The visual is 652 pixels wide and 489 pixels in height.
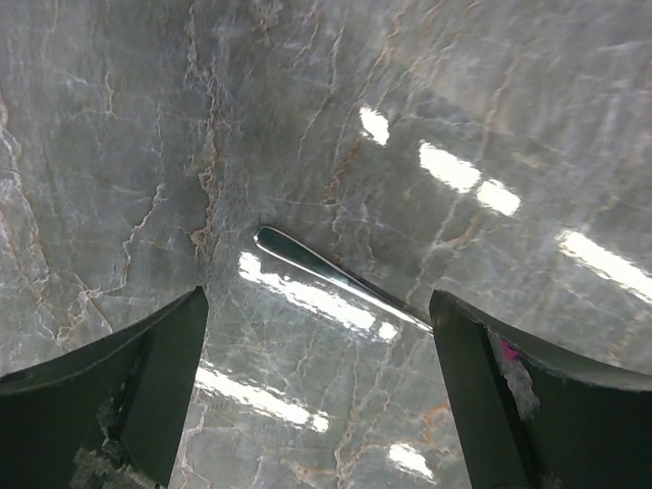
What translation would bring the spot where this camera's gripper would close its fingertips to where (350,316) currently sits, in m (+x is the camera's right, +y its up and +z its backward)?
(0.013, -0.009, -0.018)

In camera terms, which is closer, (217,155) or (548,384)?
(548,384)

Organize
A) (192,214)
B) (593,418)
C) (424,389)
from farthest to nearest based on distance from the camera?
(424,389), (192,214), (593,418)

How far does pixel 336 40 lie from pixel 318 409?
0.15m

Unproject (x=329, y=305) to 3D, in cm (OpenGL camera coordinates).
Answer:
(0.2, -2.4, -16.5)

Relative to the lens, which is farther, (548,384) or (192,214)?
(192,214)

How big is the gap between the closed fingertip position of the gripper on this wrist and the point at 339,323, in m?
0.02

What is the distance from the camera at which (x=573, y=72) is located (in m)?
0.13

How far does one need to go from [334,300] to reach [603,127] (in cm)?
11.7

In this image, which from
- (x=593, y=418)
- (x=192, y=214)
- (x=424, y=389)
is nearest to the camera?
(x=593, y=418)

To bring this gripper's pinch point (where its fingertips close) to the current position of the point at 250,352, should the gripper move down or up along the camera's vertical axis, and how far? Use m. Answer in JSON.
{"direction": "down", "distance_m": 0.026}

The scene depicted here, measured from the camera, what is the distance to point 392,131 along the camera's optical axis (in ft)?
0.46

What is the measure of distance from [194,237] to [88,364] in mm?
75

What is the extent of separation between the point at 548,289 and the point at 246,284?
0.12 meters

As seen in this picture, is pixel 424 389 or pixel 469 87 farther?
pixel 424 389

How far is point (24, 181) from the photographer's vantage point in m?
0.14

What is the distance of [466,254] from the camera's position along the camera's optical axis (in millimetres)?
157

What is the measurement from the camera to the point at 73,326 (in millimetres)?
166

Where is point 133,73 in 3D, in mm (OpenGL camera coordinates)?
(-63, 57, -131)

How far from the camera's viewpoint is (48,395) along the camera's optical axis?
64mm

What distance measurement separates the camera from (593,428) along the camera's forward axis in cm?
6.1

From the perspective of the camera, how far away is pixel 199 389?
180 mm

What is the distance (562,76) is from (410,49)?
0.174 feet

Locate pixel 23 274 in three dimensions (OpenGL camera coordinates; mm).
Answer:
(-119, -11, -157)

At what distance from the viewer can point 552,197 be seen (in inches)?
5.86

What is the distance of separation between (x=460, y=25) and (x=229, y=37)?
0.07 metres

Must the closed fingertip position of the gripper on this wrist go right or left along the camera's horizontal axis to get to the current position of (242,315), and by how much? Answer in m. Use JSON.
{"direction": "left", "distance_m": 0.032}
